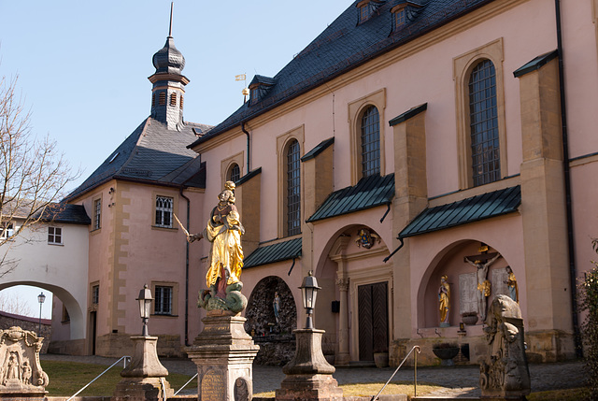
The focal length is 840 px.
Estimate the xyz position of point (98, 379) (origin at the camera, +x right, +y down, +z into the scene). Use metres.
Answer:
(-5.50, 4.93, 23.17)

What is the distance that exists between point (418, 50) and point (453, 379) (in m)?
11.7

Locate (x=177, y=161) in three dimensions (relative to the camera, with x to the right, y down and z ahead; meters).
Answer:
(-5.44, -1.77, 37.97)

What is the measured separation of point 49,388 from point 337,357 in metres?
9.75

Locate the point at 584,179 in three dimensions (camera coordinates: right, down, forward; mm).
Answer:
(6840, -515, 20219)

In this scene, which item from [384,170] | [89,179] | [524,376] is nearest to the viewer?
[524,376]

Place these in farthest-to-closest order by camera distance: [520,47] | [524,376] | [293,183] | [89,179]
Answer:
[89,179], [293,183], [520,47], [524,376]

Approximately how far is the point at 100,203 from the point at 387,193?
15580 mm

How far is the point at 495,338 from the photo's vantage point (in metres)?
12.7

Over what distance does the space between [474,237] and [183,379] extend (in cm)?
868

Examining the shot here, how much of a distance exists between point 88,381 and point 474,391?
11.4 m

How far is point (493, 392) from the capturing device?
1253cm

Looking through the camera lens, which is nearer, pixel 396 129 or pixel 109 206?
pixel 396 129

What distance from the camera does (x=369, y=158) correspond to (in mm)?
27750

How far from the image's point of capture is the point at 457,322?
23109 millimetres

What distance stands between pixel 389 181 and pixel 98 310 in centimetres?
1484

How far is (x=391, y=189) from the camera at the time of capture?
25.3 m

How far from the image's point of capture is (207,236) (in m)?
14.9

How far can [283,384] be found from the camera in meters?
14.8

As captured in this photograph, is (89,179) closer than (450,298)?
No

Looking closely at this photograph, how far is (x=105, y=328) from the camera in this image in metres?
33.6

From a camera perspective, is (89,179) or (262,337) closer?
(262,337)

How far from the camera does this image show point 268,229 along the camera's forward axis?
106 ft
